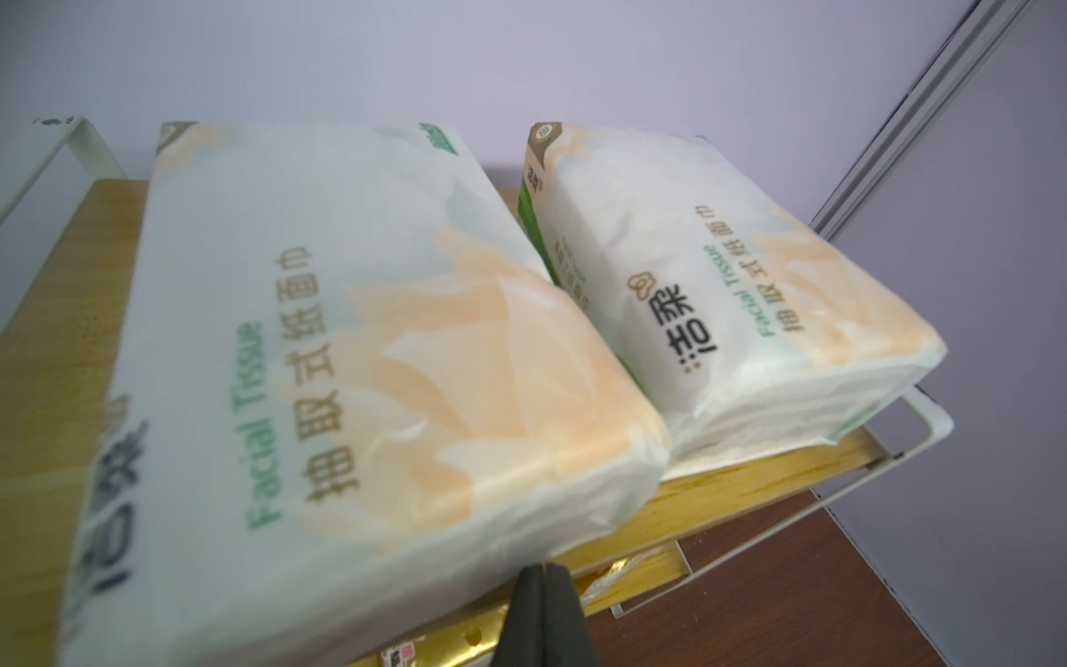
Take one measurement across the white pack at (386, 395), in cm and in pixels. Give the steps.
Actual size ≈ 9.2 cm
Edges: (110, 393), (643, 397)
Apparent size = sqrt((643 - 110)^2 + (397 - 393)^2) = 533 px
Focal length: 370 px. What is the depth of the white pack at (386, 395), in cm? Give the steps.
Distance from the camera = focal length * actual size / apparent size = 370 * 9.2 / 533 = 6.4 cm
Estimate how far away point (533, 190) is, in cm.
14.1
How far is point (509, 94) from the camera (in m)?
0.273
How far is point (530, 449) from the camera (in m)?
0.062
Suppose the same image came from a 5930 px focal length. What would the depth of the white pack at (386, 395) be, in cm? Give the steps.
Distance from the camera = focal length * actual size / apparent size = 5930 * 9.2 / 533 = 102.4 cm
